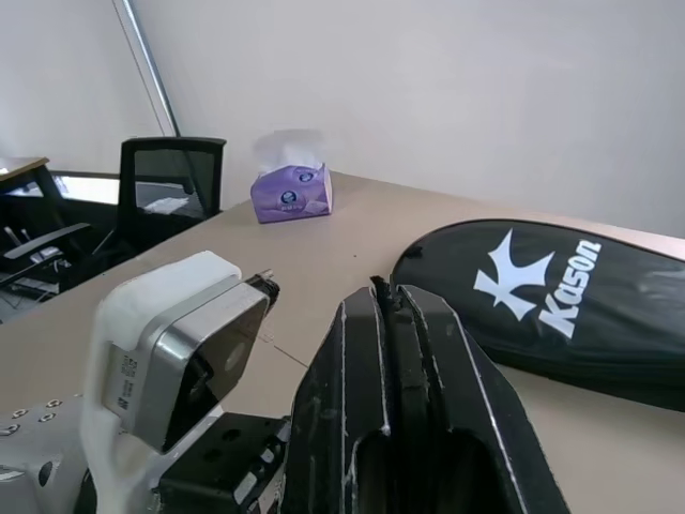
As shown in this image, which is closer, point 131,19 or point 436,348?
point 436,348

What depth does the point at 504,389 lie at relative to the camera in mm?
63

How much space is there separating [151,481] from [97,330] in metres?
0.05

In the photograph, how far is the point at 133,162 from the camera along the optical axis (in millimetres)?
1083

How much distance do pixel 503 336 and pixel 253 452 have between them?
0.853 ft

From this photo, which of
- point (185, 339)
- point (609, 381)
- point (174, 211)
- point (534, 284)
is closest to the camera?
point (185, 339)

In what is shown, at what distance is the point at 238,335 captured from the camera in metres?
0.13

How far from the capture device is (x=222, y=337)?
117 millimetres

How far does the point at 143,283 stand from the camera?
0.11 meters

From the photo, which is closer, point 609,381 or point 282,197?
point 609,381

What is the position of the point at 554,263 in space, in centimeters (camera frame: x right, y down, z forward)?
(20.6, 0.6, 39.7)

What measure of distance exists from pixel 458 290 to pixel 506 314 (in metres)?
0.05

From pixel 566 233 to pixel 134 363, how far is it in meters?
0.44

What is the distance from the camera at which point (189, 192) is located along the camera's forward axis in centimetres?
97.5

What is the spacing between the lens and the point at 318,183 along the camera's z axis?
0.64m

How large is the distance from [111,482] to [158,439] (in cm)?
2.3

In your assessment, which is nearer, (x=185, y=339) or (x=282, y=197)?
(x=185, y=339)

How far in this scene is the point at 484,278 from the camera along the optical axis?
0.40m

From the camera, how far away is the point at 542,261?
403mm

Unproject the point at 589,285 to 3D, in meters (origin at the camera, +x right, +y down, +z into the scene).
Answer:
(0.220, 0.025, 0.365)

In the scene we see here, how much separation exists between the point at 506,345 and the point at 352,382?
307 mm

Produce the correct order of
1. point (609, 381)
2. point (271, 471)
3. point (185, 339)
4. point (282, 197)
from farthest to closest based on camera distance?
point (282, 197)
point (609, 381)
point (271, 471)
point (185, 339)

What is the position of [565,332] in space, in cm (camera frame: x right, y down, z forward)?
(18.0, 5.9, 32.9)
